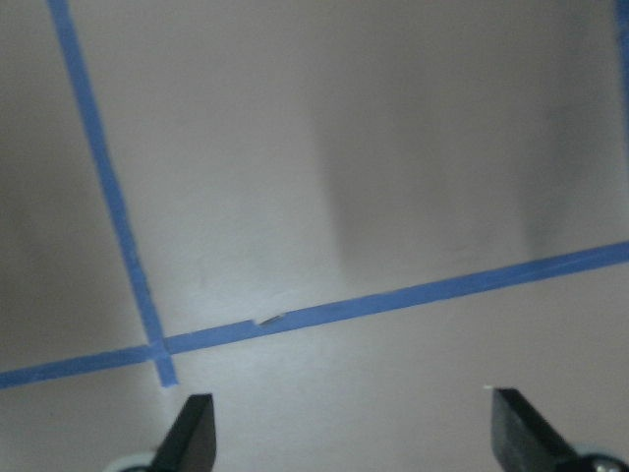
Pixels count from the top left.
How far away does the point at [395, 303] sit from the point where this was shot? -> 23 cm
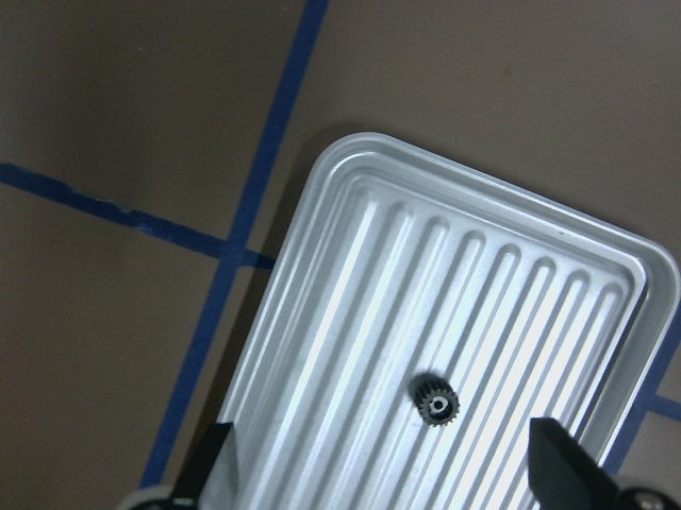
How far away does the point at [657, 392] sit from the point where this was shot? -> 27 cm
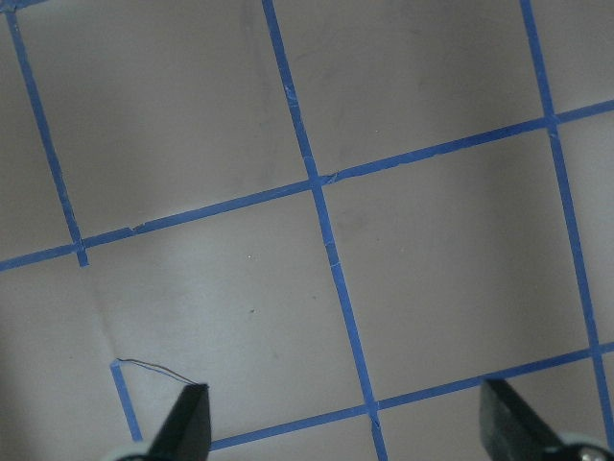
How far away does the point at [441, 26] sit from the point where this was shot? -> 43 cm
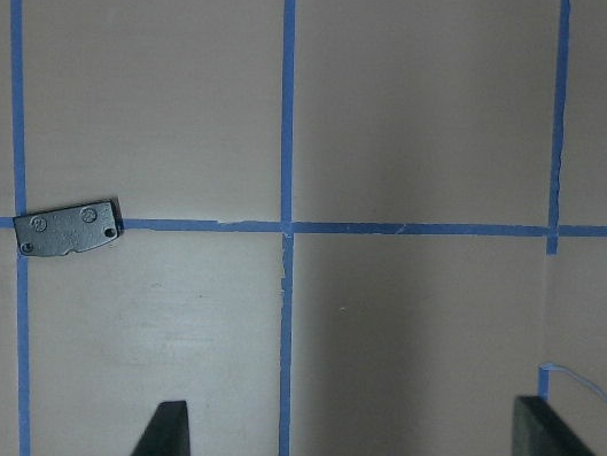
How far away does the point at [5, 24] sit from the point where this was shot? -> 45 cm
